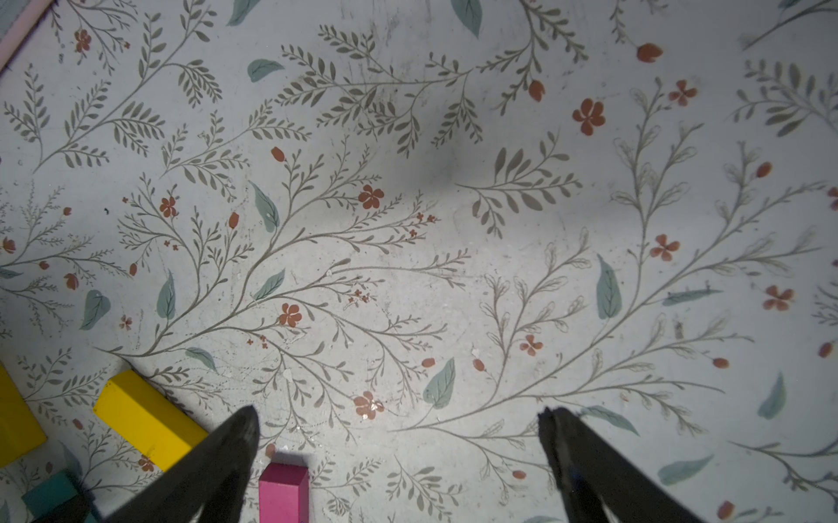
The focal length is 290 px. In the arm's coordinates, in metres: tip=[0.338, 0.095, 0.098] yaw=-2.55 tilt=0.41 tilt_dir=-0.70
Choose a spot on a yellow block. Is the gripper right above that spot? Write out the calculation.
Yellow block: at (132, 407)
Spot straight below the gripper: (425, 333)
Gap right in the picture ~ -0.194 m
Gap up in the picture ~ -0.052 m
Picture right, in the arm's axes = (cos(yaw), sin(yaw)) = (cos(-2.55), sin(-2.55)) = (-0.830, -0.558)
Picture up, in the arm's axes = (-sin(yaw), cos(yaw)) = (0.558, -0.830)
Move = gap right * picture right + gap up * picture up = -0.194 * (-0.830, -0.558) + (-0.052) * (0.558, -0.830) = (0.132, 0.151) m
New position = tip + move = (0.338, 0.095) + (0.132, 0.151) = (0.470, 0.246) m
Distance to move = sqrt(0.132**2 + 0.151**2) = 0.201 m
Lined up (within 0.02 m)? 0.201 >= 0.02, so no
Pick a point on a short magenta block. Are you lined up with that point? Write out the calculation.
Short magenta block: at (283, 480)
Spot straight below the gripper: (425, 333)
Gap right in the picture ~ -0.091 m
Gap up in the picture ~ -0.093 m
Picture right, in the arm's axes = (cos(yaw), sin(yaw)) = (cos(-2.55), sin(-2.55)) = (-0.830, -0.558)
Picture up, in the arm's axes = (-sin(yaw), cos(yaw)) = (0.558, -0.830)
Move = gap right * picture right + gap up * picture up = -0.091 * (-0.830, -0.558) + (-0.093) * (0.558, -0.830) = (0.024, 0.128) m
New position = tip + move = (0.338, 0.095) + (0.024, 0.128) = (0.362, 0.223) m
Distance to move = sqrt(0.024**2 + 0.128**2) = 0.130 m
Lined up (within 0.02 m)? 0.130 >= 0.02, so no
